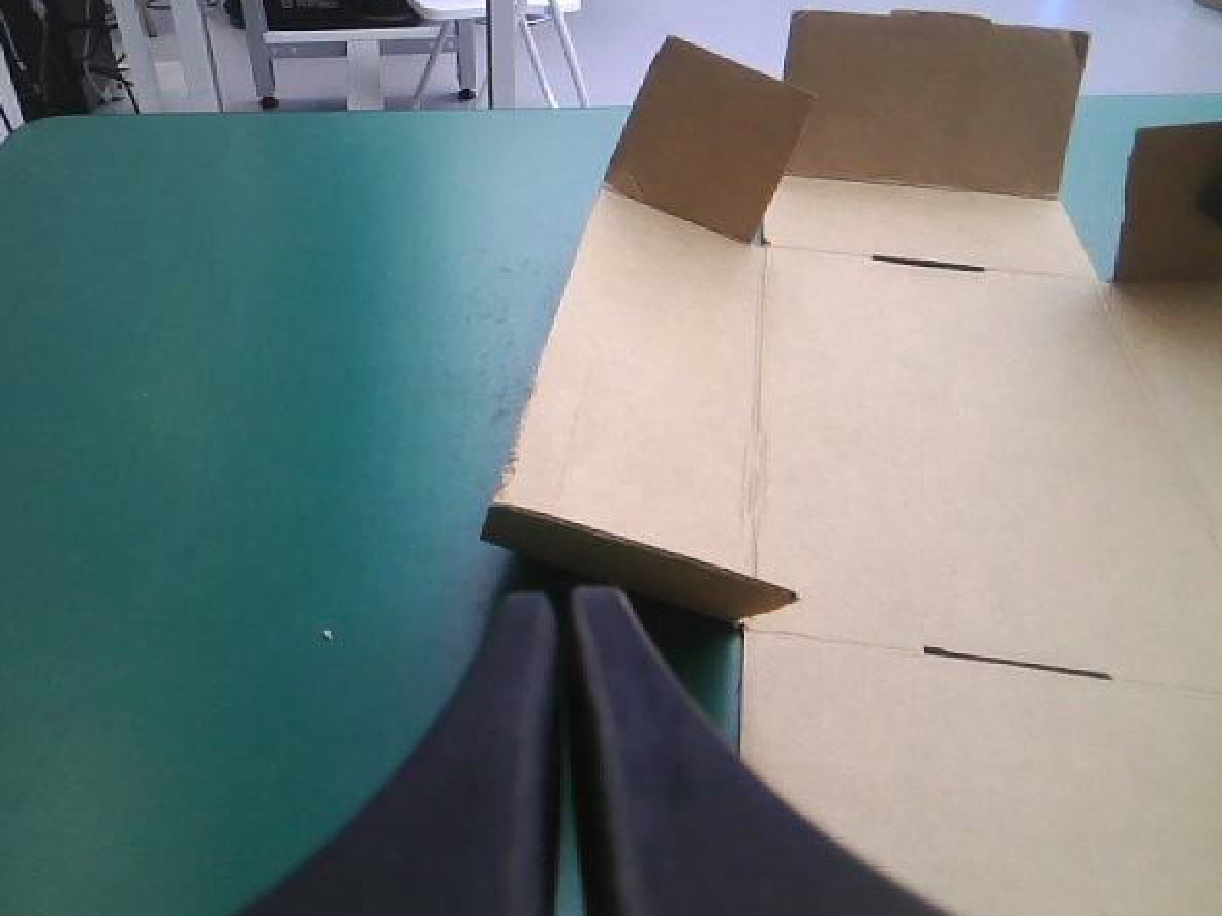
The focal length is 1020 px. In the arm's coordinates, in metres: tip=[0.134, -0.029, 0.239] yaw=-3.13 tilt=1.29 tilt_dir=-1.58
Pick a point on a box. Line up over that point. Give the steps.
Box: at (933, 429)
Where the gripper would land: below the picture
Gap right in the picture ~ 0.179 m
Gap up in the picture ~ 0.273 m
Picture right, in the arm's axes = (cos(yaw), sin(yaw)) = (cos(-3.13), sin(-3.13)) = (-1.000, -0.012)
Picture up, in the arm's axes = (-sin(yaw), cos(yaw)) = (0.012, -1.000)
Move = gap right * picture right + gap up * picture up = 0.179 * (-1.000, -0.012) + 0.273 * (0.012, -1.000) = (-0.176, -0.275) m
Target = tip + move = (0.134, -0.029) + (-0.176, -0.275) = (-0.042, -0.304) m
Length of the move = sqrt((-0.176)**2 + (-0.275)**2) = 0.326 m
Lined up to begin with (within 0.02 m)? 0.326 >= 0.02, so no
